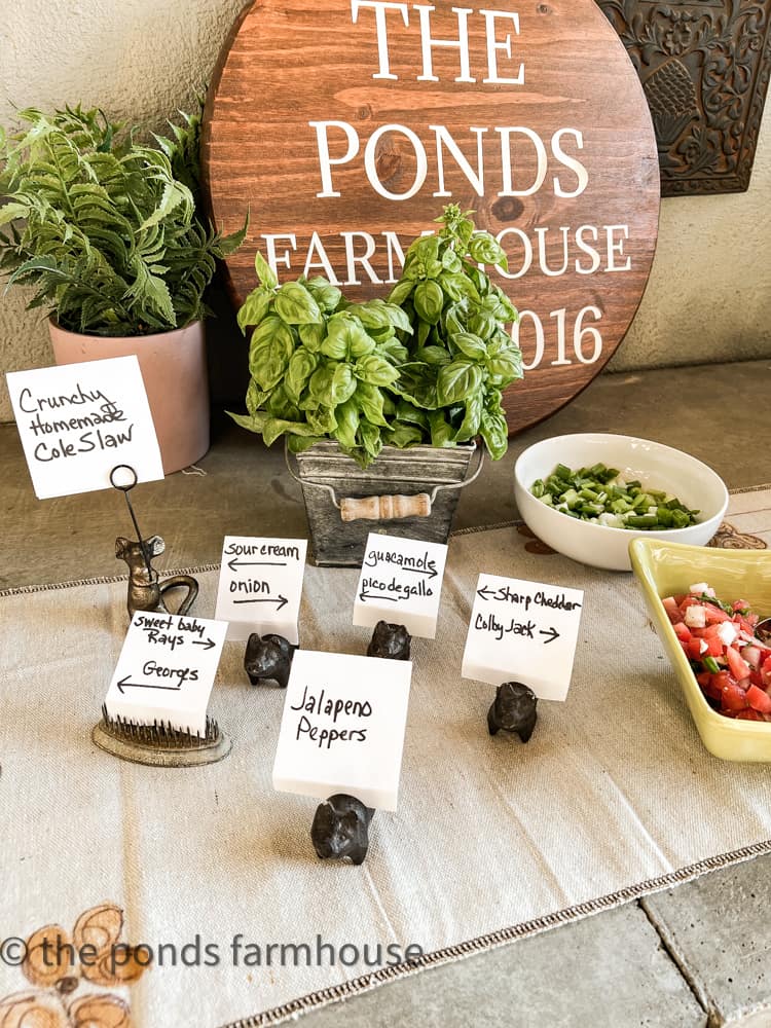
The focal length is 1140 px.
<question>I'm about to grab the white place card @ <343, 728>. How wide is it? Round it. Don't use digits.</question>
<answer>Eight centimetres.</answer>
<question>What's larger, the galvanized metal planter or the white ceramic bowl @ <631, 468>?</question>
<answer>The white ceramic bowl.</answer>
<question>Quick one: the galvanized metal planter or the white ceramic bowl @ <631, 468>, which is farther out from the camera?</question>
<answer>The white ceramic bowl.</answer>
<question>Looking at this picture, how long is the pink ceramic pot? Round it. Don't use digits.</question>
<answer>Sixteen centimetres.</answer>
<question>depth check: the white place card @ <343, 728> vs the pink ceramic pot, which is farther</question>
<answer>The pink ceramic pot.</answer>
